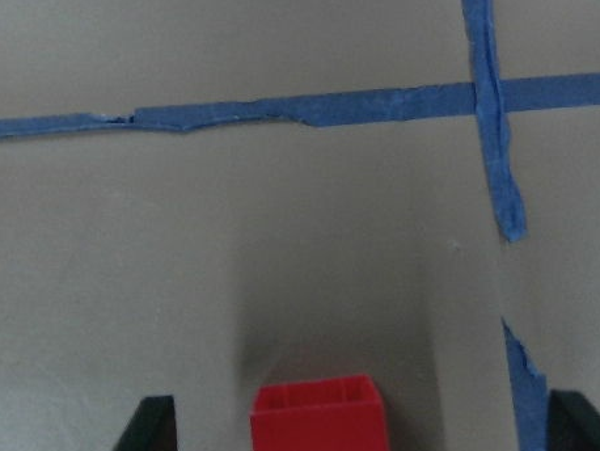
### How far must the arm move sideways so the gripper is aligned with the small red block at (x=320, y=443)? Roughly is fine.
From here, 1 cm left.

